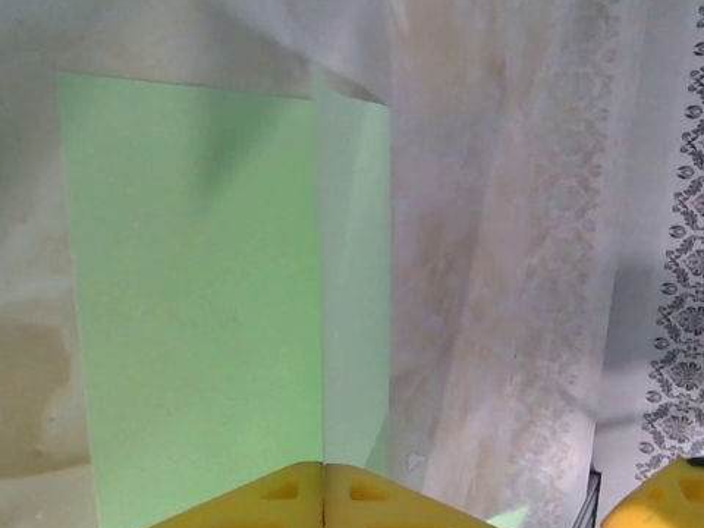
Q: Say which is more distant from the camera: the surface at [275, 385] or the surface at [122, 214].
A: surface at [275, 385]
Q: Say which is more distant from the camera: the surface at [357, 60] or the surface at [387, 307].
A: surface at [387, 307]
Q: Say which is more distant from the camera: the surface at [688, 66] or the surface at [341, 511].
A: surface at [688, 66]
